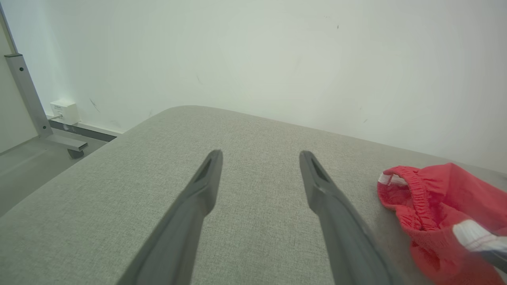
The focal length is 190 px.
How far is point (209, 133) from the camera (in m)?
0.373
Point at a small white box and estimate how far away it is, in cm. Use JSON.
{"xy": [64, 108], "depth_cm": 74.4}
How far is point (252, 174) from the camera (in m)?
0.283
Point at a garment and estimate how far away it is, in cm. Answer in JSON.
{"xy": [449, 207], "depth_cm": 20.7}
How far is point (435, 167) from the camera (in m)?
0.239
